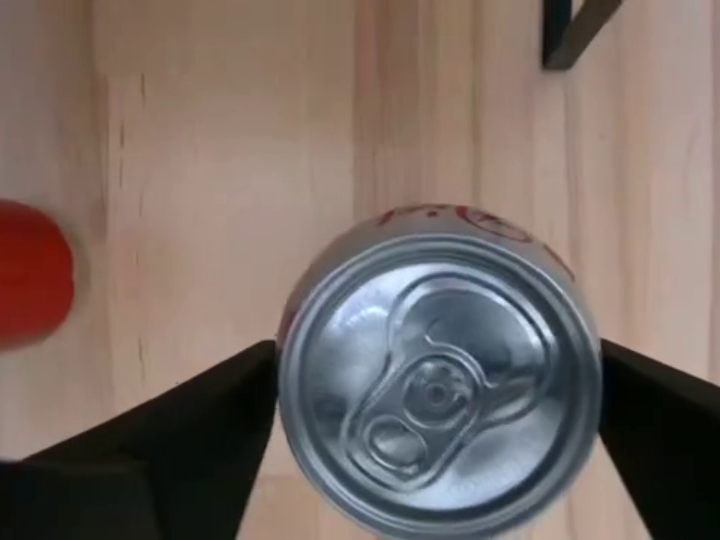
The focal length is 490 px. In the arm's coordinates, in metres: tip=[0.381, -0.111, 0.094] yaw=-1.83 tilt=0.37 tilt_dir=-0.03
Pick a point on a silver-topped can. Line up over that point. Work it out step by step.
Silver-topped can: at (437, 398)
Going straight down, the gripper lands at: (435, 355)
Gap right in the image: about 0.000 m
Gap up in the image: about -0.005 m
Image right, in the arm's axes = (cos(yaw), sin(yaw)) = (cos(-1.83), sin(-1.83)) = (-0.256, -0.967)
Image up, in the arm's axes = (-sin(yaw), cos(yaw)) = (0.967, -0.256)
Move = gap right * image right + gap up * image up = 0.000 * (-0.256, -0.967) + (-0.005) * (0.967, -0.256) = (-0.005, 0.001) m
Target = tip + move = (0.381, -0.111) + (-0.005, 0.001) = (0.376, -0.110) m
Length of the move = sqrt((-0.005)^2 + 0.001^2) = 0.005 m
Lined up to begin with (within 0.02 m)? 0.005 < 0.02, so yes
